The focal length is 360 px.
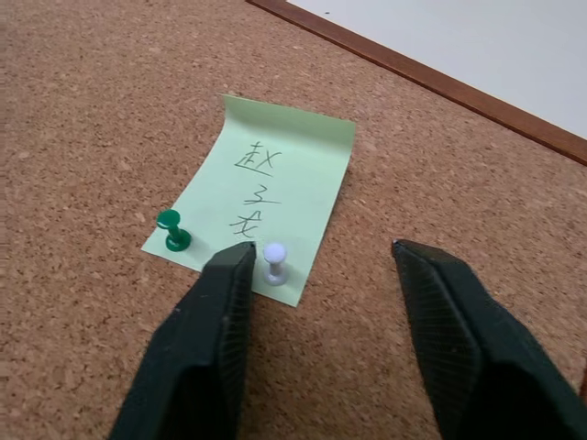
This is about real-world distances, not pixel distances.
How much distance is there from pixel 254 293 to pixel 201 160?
0.190 ft

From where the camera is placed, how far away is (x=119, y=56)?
175 mm

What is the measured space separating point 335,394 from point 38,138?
0.137 m

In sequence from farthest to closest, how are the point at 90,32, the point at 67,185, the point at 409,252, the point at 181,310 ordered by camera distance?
1. the point at 90,32
2. the point at 67,185
3. the point at 409,252
4. the point at 181,310

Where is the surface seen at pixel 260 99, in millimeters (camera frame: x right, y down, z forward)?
(-12, -55, 163)

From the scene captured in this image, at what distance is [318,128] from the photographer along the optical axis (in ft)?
0.455

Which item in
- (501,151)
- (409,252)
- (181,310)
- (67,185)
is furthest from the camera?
(501,151)

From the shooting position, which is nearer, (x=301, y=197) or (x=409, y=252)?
(x=409, y=252)

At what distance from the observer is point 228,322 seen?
7.4 centimetres

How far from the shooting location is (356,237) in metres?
0.120

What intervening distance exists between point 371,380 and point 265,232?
53 mm

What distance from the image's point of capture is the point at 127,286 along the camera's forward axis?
101mm

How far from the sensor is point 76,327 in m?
0.093

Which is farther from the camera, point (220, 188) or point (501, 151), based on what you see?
point (501, 151)

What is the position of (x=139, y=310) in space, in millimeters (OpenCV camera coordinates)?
(-40, 24, 97)

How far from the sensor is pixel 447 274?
0.274ft

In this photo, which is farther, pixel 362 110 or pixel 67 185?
pixel 362 110

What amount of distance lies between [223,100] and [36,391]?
0.409 ft

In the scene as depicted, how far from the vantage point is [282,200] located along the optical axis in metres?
0.125

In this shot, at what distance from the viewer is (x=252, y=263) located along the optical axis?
105mm

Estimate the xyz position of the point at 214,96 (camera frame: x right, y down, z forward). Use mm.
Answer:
(-33, -56, 161)

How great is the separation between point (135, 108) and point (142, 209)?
57 millimetres

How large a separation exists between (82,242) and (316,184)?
0.257 ft
